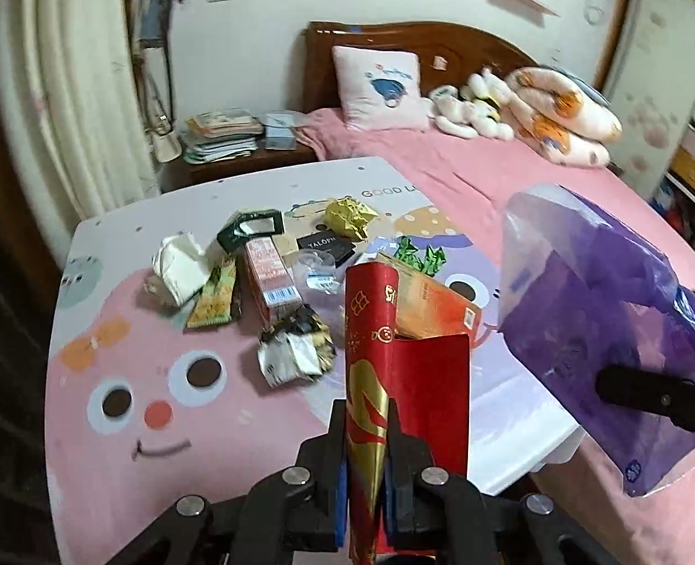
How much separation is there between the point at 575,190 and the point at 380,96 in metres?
0.904

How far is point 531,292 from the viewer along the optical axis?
0.141m

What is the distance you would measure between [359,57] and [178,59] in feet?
2.298

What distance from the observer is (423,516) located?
62mm

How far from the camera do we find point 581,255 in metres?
0.119

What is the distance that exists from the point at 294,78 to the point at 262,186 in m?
0.986

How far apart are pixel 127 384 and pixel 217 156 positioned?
93.5 centimetres

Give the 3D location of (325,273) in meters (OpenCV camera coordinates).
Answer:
(-0.025, -0.011, 0.400)

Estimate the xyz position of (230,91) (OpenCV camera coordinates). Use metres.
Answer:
(-0.481, -0.805, 1.195)

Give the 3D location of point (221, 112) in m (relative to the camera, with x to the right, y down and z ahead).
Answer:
(-0.488, -0.678, 1.153)

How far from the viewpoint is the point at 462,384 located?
0.144 m

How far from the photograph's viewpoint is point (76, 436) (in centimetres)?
25.7

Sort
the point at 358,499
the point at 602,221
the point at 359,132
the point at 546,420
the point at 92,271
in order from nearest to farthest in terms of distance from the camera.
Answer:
the point at 358,499
the point at 602,221
the point at 546,420
the point at 92,271
the point at 359,132

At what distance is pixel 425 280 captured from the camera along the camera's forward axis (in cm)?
40.6

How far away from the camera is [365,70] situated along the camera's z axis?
1.137m

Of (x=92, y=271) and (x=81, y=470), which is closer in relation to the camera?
(x=81, y=470)

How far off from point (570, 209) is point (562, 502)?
0.734 m

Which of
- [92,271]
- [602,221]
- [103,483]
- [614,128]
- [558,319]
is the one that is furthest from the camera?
[614,128]

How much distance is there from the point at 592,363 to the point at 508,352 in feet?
0.919

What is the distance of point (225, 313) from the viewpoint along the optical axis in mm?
369

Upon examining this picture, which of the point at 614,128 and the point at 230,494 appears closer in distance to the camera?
the point at 230,494

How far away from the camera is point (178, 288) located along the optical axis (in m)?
0.368

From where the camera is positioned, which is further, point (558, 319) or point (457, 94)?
point (457, 94)
